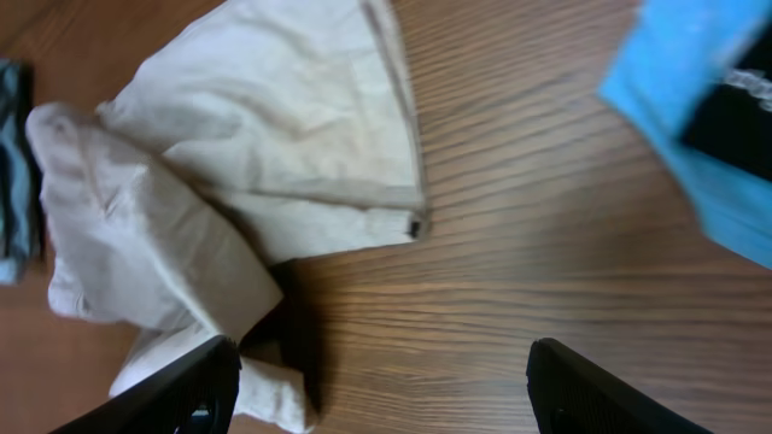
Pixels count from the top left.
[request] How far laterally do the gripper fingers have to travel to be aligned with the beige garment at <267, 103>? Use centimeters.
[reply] left by 9.6
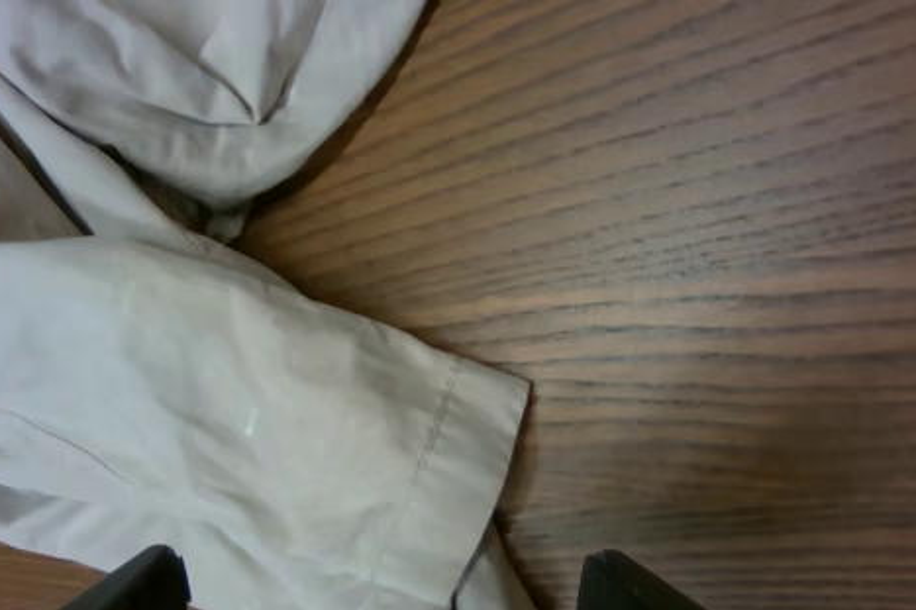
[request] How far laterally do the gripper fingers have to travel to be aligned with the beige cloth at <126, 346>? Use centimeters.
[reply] left by 9.0
